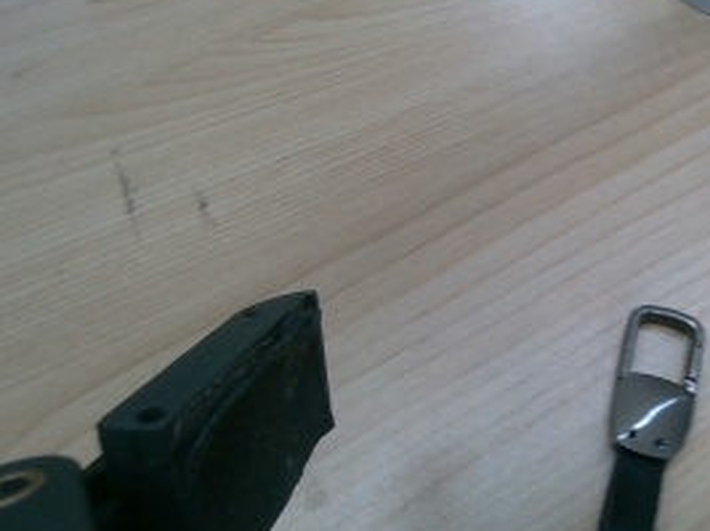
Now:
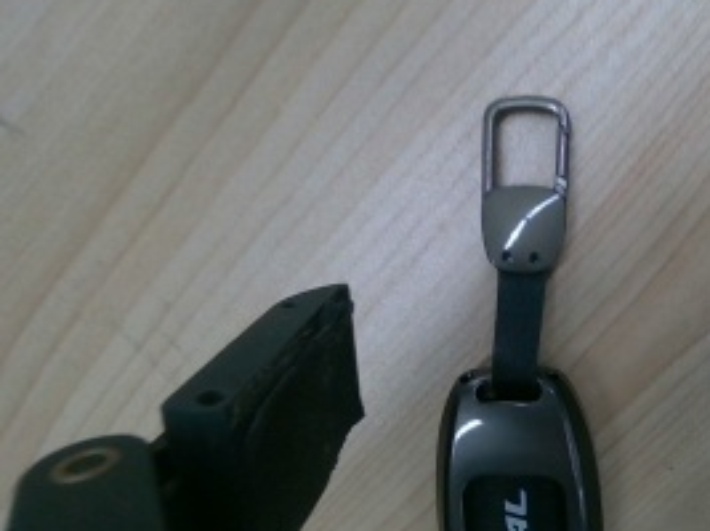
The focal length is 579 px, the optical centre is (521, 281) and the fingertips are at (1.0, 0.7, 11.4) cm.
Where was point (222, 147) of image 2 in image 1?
[384, 281]
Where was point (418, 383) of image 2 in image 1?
out of view
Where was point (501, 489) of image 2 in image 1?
out of view
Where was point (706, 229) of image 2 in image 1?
out of view
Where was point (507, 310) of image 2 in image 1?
[622, 490]
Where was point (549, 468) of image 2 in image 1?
out of view
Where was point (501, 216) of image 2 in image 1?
[633, 399]
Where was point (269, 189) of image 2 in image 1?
[412, 326]
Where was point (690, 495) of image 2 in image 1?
out of view
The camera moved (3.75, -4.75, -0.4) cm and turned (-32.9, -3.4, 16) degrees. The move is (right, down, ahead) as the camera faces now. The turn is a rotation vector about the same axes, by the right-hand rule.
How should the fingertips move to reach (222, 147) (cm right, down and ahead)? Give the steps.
Match in image 1: (384, 281)
Lens distortion: small
Corrected for the turn = (384, 281) rotated by (32.9, 3.4, -16) degrees = (355, -42)
Shift in y = -42 − 147 = -189 px
Pixels from centre = -42 − 281 = -323 px
Depth = (focal length × move down − pixels from centre × move ahead) ÷ shift = (579 × (-4.75) − (-323) × (-0.4)) ÷ (-189) = (-2750.25 − 129.2) ÷ (-189) = -2879.45 ÷ (-189) = 15.2 cm
Right of the camera = (x − centre x) × depth ÷ focal length = (222 − 521) × 15.2 ÷ 579 = -7.8 cm
Down from the camera = (y − centre y) × depth ÷ focal length = (147 − 281) × 15.2 ÷ 579 = -3.5 cm
Offset = (right, down, depth) − fingertips = (-7.8, -3.5, 15.2) − (1.0, 0.7, 11.4) = (-8.8, -4.2, 3.8) cm
Between the fingers? no
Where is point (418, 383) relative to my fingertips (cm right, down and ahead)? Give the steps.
Match in image 1: out of view, so can't triangulate
Depth by eye ≈ 15.8 cm
Right of the camera = (x − centre x) × depth ÷ focal length = (418 − 521) × 15.8 ÷ 579 = -2.8 cm
Down from the camera = (y − centre y) × depth ÷ focal length = (383 − 281) × 15.8 ÷ 579 = 2.8 cm
Offset = (right, down, depth) − fingertips = (-2.8, 2.8, 15.8) − (1.0, 0.7, 11.4) = (-3.8, 2.1, 4.4) cm
Between the fingers? no
